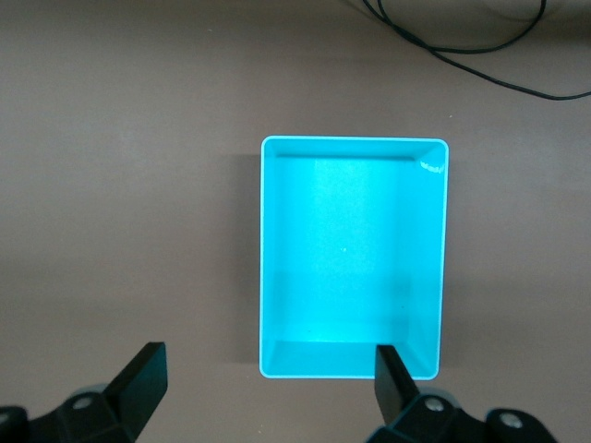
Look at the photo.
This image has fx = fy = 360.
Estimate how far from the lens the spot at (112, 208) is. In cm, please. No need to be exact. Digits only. 56
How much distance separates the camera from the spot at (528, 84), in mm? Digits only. 549
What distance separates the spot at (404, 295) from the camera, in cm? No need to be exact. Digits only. 56
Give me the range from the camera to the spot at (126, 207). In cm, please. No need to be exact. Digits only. 56
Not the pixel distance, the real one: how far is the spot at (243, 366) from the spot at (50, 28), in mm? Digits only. 607
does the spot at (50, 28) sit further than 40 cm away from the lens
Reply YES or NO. YES.
